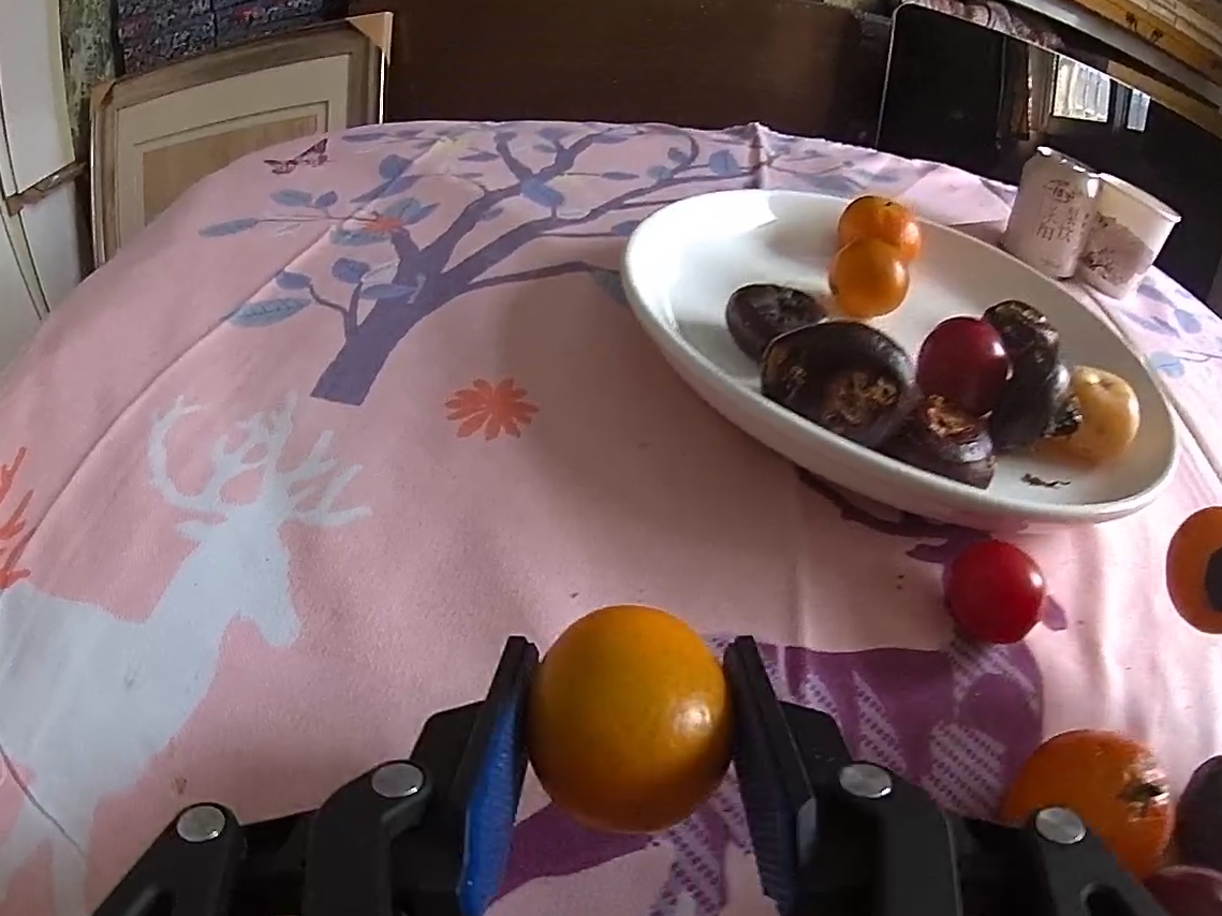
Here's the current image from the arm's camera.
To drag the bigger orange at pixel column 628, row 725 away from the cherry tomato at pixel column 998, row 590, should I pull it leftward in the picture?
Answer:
yes
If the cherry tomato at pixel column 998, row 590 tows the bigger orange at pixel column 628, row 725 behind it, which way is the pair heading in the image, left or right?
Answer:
right
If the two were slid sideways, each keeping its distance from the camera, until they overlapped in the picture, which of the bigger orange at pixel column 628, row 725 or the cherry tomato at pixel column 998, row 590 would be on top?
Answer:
the bigger orange
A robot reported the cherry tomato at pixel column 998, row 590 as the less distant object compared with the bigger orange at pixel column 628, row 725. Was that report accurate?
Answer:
no
